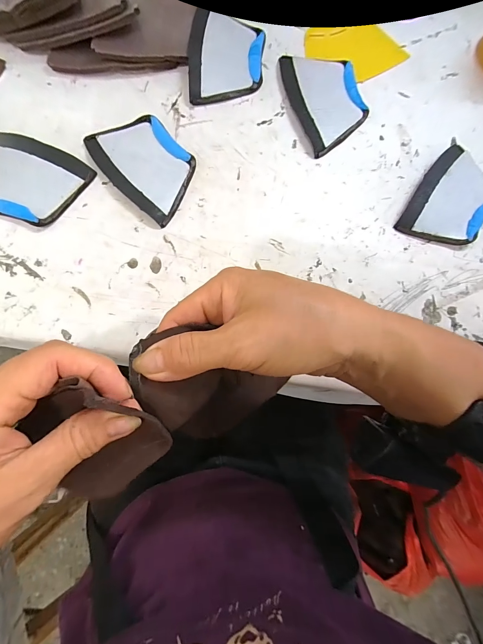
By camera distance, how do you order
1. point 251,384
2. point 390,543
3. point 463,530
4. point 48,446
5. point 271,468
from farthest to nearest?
point 390,543
point 463,530
point 271,468
point 251,384
point 48,446

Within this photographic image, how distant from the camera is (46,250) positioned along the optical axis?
0.277 meters

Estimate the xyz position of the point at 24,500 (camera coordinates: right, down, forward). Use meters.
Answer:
(-0.093, 0.076, 0.131)

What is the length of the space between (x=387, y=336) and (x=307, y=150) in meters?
0.233

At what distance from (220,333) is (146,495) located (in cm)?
30.0

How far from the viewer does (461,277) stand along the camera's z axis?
294 mm

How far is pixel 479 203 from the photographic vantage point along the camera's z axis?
0.958 ft

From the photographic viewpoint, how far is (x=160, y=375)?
0.160 m

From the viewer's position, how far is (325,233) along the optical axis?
292 millimetres

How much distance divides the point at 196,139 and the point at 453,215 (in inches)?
10.11

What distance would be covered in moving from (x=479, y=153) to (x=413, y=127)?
0.072 metres

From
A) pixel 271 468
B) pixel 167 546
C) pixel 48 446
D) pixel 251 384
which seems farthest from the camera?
pixel 271 468

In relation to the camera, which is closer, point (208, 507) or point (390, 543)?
point (208, 507)

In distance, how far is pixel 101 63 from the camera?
29.0 cm

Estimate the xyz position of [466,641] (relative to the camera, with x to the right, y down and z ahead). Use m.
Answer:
(0.632, 0.898, 0.859)

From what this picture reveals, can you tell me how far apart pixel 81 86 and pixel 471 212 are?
39.4 centimetres

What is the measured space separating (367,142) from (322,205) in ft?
0.275

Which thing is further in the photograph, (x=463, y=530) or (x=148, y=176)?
(x=463, y=530)

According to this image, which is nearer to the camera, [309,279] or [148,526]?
[309,279]

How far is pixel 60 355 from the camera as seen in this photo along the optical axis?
0.141 metres

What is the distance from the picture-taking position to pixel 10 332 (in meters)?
0.269

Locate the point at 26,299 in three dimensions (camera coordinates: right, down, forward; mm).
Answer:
(-191, -20, 271)

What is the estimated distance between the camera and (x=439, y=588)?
0.907m
